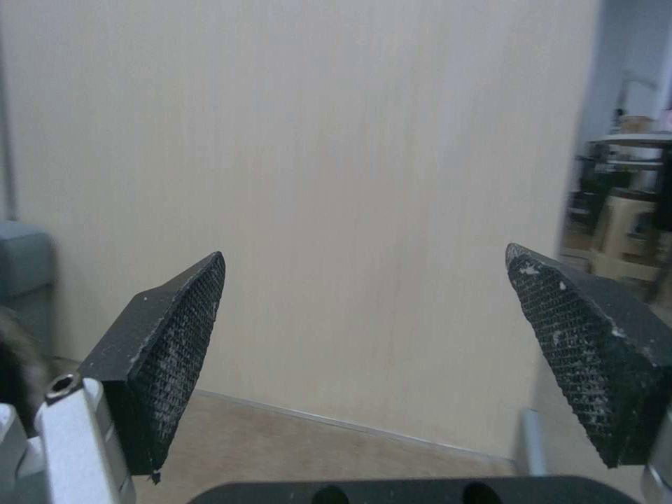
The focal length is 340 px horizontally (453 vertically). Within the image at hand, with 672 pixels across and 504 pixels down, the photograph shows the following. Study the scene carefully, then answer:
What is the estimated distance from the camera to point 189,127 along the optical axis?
67.4 centimetres

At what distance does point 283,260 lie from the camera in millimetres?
731

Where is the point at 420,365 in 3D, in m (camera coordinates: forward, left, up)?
(0.752, -0.186, -0.187)

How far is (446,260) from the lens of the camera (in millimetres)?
660

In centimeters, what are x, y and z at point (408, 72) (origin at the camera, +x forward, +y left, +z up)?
(57.2, -12.2, 22.9)

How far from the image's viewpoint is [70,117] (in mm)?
721

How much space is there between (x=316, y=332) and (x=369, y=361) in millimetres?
130

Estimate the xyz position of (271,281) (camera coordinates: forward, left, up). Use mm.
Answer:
(754, 143, -47)

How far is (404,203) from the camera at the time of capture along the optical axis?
0.639m

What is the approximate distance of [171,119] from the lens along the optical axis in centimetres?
67.7

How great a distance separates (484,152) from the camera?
589mm

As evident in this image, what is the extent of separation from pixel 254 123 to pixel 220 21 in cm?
14.1

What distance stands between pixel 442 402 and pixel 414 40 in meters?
0.566

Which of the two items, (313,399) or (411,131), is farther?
(313,399)

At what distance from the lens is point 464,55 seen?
22.00 inches

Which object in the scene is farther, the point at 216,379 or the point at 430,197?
the point at 216,379

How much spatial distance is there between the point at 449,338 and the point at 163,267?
2.165ft

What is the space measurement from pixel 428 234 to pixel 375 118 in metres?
0.191

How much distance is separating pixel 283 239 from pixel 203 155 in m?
0.205

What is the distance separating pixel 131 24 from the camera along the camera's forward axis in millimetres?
631
